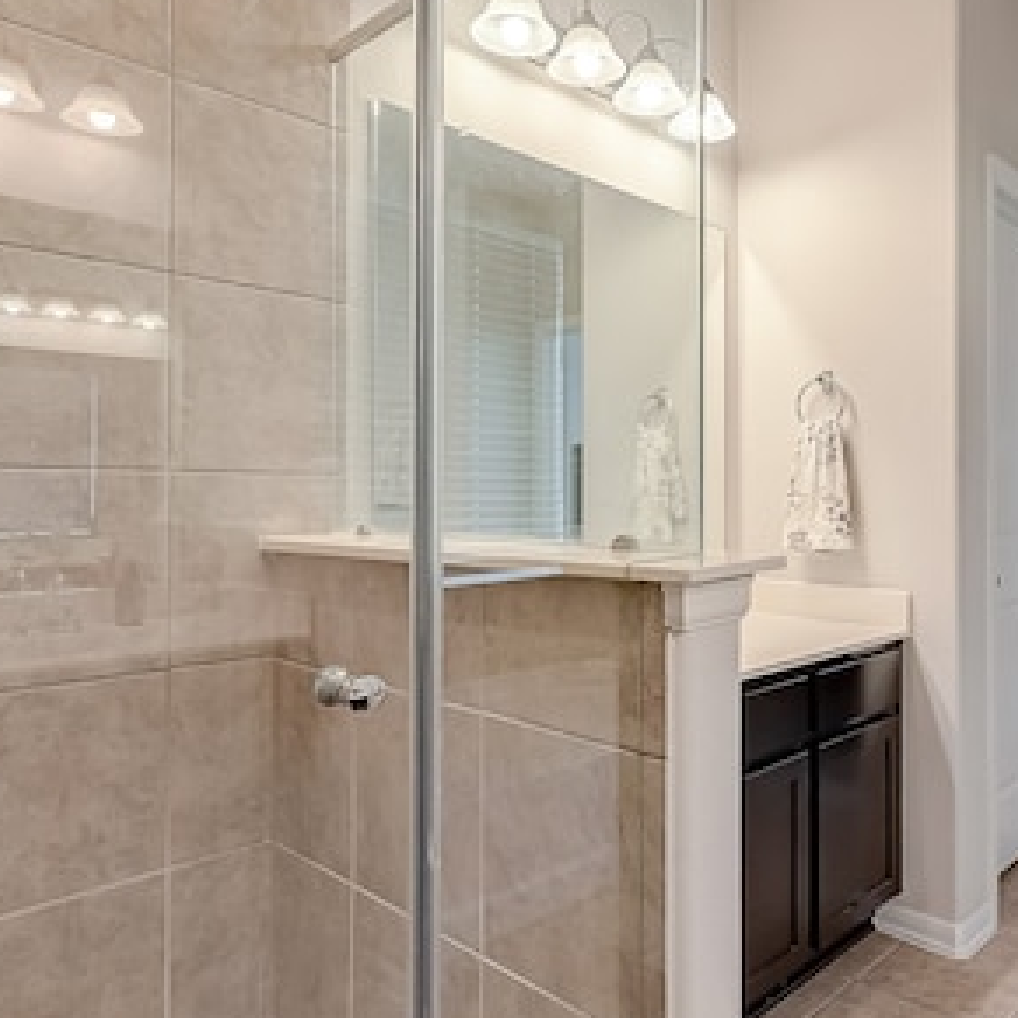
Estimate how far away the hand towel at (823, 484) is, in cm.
258.8
